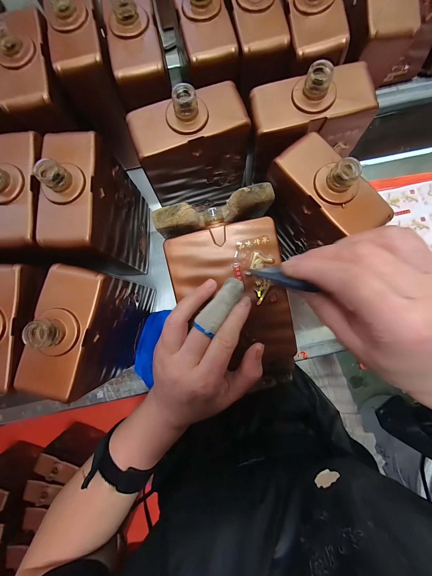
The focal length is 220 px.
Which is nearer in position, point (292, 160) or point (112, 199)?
point (292, 160)

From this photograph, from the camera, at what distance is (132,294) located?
0.25 m

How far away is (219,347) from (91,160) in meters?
0.20

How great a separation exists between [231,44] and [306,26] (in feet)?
0.25

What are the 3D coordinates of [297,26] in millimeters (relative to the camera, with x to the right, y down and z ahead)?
(80, -256, 214)

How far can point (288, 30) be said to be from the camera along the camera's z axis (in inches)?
8.45

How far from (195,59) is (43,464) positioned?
81.9 centimetres

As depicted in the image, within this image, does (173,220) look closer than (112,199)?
Yes

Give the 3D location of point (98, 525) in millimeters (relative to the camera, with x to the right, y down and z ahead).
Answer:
(-121, 244, 225)

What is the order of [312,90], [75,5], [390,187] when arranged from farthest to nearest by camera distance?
[390,187], [75,5], [312,90]

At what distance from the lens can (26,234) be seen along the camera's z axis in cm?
19.5

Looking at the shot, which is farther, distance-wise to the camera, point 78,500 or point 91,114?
point 91,114

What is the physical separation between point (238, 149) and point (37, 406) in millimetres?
431

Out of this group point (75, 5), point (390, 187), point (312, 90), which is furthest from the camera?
point (390, 187)

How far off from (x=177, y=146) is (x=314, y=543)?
33.1 cm

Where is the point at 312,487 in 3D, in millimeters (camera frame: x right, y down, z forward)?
(85, 176, 193)

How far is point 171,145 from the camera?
20.2 centimetres

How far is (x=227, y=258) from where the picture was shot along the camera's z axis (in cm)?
21.6

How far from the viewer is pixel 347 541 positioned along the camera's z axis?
14.0cm

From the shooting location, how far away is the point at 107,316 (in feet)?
0.68

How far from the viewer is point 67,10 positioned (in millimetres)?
211

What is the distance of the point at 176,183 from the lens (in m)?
0.25

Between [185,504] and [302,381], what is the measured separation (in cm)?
27.7
